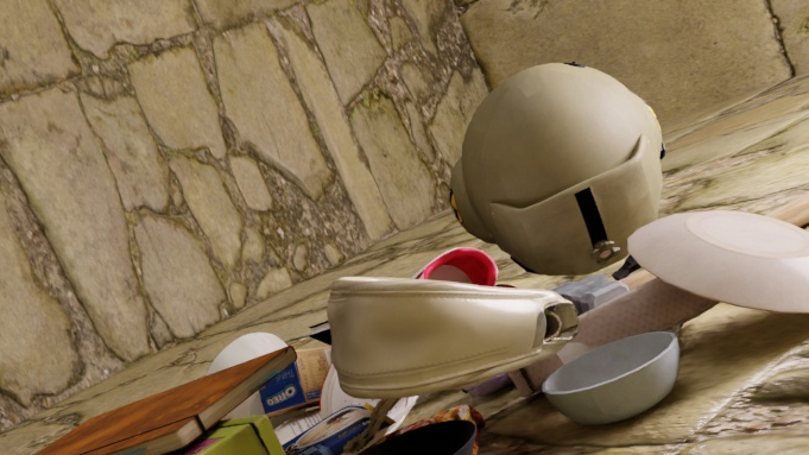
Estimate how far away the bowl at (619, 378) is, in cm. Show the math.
Edges: (543, 393), (680, 347)
Actual span ~ 10.8 cm
Apparent span = sqrt((680 - 543)**2 + (393 - 347)**2) = 145 px
Focal length ~ 1090 px
Depth = focal length * actual span / apparent span = 1090 * 10.8 / 145 = 81.2 cm
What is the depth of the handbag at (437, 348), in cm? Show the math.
Edges: (326, 321), (578, 321)
Actual span ~ 19.9 cm
Apparent span = 578 - 326 = 252 px
Depth = focal length * actual span / apparent span = 1090 * 19.9 / 252 = 86.1 cm
